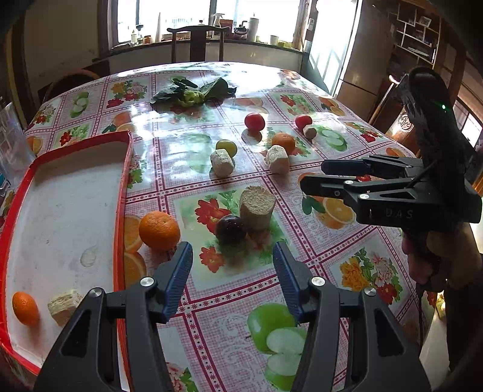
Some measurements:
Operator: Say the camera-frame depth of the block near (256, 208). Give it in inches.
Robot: Roughly 6.4 in.
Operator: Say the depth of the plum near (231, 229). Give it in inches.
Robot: Roughly 6.0 in.
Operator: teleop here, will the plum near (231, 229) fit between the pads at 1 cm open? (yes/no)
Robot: No.
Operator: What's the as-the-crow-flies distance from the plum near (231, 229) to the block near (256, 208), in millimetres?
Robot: Roughly 30 mm.
